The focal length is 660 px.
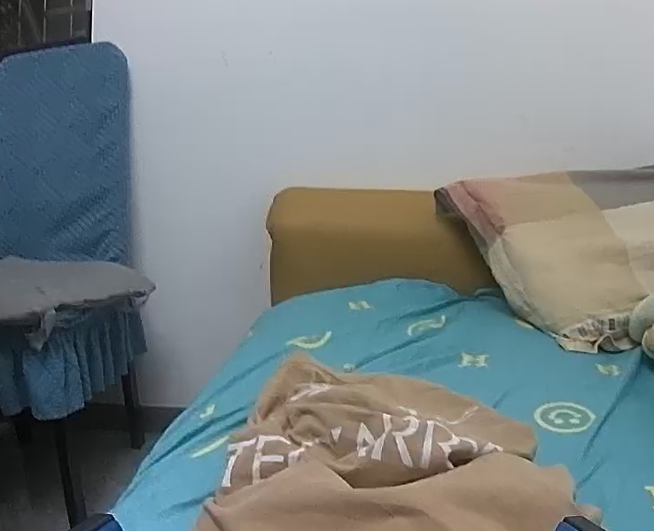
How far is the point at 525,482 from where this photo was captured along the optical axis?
0.396 m

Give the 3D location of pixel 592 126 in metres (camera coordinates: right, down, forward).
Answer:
(0.543, -0.302, 1.275)

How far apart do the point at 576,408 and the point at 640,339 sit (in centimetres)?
27.5

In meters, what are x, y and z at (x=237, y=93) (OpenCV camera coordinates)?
(-0.188, -0.366, 1.356)

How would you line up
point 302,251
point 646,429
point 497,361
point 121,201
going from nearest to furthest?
point 646,429 → point 497,361 → point 302,251 → point 121,201

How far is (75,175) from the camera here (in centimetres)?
136.4

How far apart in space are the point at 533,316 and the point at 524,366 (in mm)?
193

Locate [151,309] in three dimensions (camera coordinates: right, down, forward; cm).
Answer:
(-39.8, 9.5, 146.8)

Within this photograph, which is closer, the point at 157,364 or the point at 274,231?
the point at 274,231

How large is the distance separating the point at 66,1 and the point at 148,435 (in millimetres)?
1076

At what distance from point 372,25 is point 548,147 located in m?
0.435

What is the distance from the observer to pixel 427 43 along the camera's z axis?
129.0cm

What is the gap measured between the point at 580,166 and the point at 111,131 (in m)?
0.992

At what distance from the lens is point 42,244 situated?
1.383m

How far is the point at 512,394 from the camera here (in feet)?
2.436

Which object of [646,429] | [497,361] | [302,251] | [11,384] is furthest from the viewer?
[302,251]

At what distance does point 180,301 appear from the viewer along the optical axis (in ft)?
4.763

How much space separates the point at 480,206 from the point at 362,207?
0.785 ft

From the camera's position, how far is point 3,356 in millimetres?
1014

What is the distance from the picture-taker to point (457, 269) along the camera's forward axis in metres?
1.189

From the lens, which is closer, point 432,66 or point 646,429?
point 646,429

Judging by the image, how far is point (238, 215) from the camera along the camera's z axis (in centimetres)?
139.8
